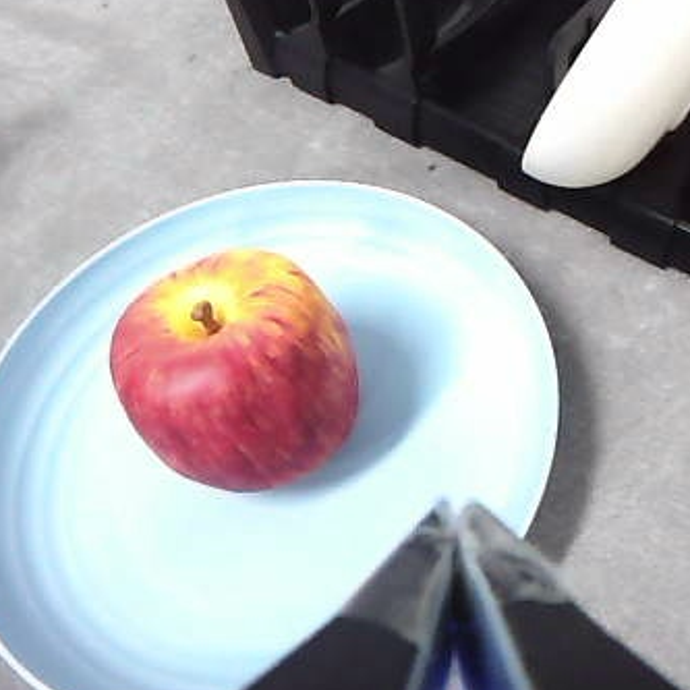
Operator: Is the apple @ (235, 369) broader than 35 mm?
Robot: yes
Operator: In this wrist-camera shot, is the blue plate @ (444, 394) to the right or the left of the apple @ (235, 369)?
Robot: right
